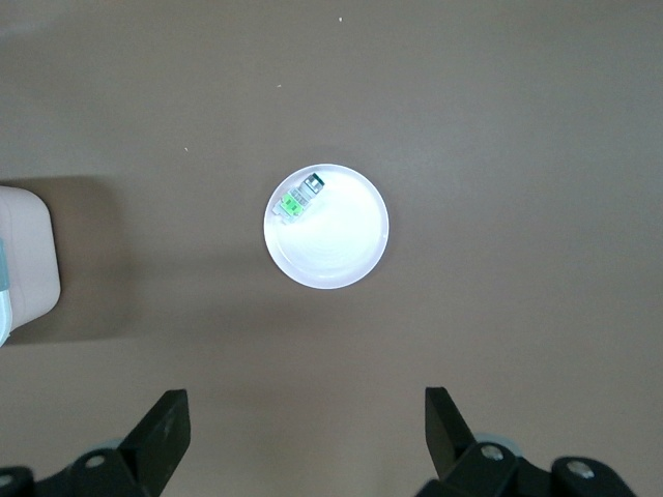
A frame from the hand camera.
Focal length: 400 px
**Is the pink plate near (346,243) small enough across to fit a 9.5 centimetres opening?**
no

